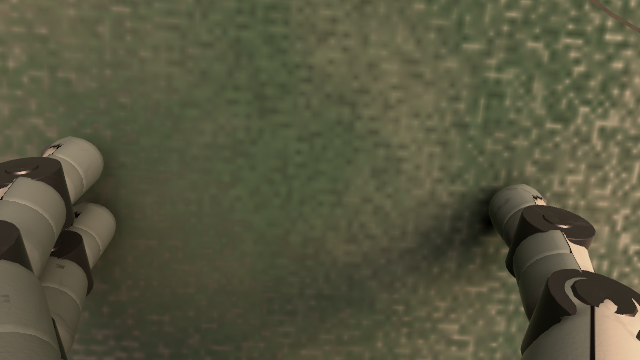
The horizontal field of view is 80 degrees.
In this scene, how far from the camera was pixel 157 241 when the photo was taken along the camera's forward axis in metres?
0.136

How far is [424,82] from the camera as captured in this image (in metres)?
0.130

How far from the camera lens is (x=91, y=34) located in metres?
0.124

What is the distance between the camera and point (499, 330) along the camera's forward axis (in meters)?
0.146

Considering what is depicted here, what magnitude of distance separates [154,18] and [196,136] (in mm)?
40

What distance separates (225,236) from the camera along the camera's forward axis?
5.37 inches

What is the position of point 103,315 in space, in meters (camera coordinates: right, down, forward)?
(-0.079, 0.050, 0.140)

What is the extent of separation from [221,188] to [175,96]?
3.4 cm

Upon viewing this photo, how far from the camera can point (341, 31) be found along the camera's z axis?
0.126 meters

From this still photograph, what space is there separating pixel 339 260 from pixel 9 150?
11.9 cm

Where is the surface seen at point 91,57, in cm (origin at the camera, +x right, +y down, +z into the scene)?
(-7.5, -4.0, 12.5)

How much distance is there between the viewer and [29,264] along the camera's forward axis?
0.071m

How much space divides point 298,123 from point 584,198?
0.107 m

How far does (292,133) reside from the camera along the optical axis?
0.131m

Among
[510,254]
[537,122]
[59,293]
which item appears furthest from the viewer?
[537,122]

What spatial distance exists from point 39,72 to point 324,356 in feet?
0.461

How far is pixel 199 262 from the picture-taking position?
0.451 feet

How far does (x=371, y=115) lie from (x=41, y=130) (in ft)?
0.366

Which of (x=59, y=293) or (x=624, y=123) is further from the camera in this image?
(x=624, y=123)

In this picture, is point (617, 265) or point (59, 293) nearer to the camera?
point (59, 293)

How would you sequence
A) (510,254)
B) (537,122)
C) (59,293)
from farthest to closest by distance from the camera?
(537,122)
(510,254)
(59,293)

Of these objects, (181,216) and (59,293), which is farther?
(181,216)

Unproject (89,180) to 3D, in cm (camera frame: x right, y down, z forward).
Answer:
(-6.7, 0.0, 11.0)
